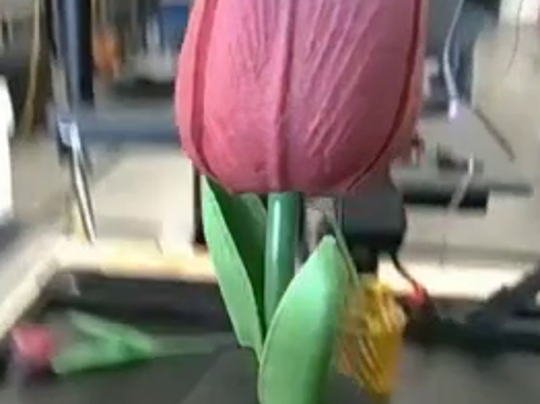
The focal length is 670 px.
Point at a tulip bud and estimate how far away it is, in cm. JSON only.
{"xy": [308, 27], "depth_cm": 8.5}
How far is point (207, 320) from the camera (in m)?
0.781
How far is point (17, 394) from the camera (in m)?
0.655
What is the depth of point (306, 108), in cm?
8.7
